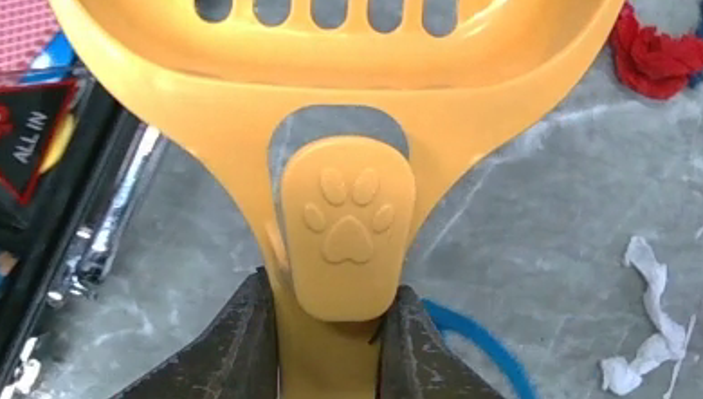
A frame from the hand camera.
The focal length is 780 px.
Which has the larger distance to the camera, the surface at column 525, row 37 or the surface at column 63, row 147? the surface at column 63, row 147
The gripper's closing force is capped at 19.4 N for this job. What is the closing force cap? The closing force is capped at 19.4 N.
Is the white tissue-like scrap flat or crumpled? The white scrap is crumpled and twisted.
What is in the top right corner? A crumpled red piece of material
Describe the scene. A yellow-orange slotted scoop with a paw print on its handle is held between dark gripper fingers above a grey, marbled surface. Crumpled red and white scraps lie on the right, along with a blue curved strip near the bottom. On the left are a dark-edged object, a shiny metallic item and a black and red piece reading "ALL IN".
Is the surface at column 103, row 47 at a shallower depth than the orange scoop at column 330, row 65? yes
